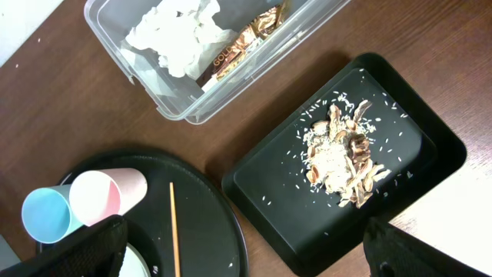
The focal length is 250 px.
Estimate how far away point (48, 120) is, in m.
0.432
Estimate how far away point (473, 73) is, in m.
0.331
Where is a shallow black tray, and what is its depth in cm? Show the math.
Location: (311, 230)
Edges: (264, 236), (421, 100)
Span in pixels = √((421 - 264)² + (236 - 100)²) = 208 px
True span ≈ 27.7 cm
Depth = focal length · true span / span in pixels = 250 · 27.7 / 208 = 33.3 cm
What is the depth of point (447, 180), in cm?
34.0
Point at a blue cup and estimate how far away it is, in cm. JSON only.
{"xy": [50, 221], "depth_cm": 34.6}
